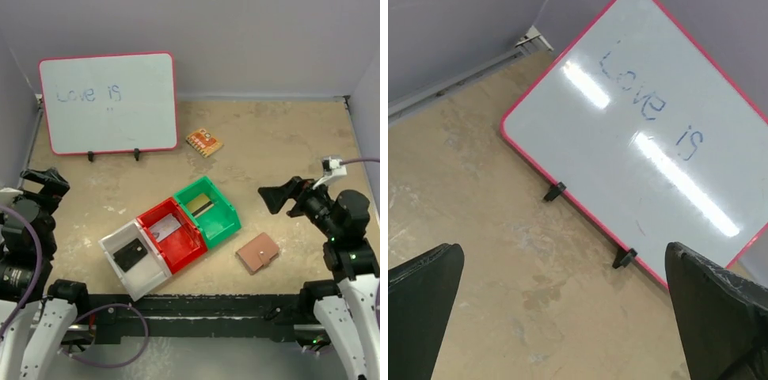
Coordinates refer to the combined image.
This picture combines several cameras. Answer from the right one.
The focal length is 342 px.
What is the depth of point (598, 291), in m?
0.498
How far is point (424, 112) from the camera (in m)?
0.459
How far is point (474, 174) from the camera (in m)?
0.463
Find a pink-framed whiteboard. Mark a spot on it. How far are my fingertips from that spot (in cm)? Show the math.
Where the fingertips would meet: at (562, 250), depth ~ 14.8 cm
Pink-framed whiteboard: at (658, 143), depth ~ 51.0 cm
Ahead = object depth - fingertip depth = 51.0 - 14.8 = 36.2 cm
Right of the fingertips ~ 12.6 cm
Down from the fingertips ~ -10.0 cm
Distance = sqrt(ahead**2 + right**2 + down**2) = sqrt(36.2**2 + 12.6**2 + (-10.0)**2) = 39.6 cm
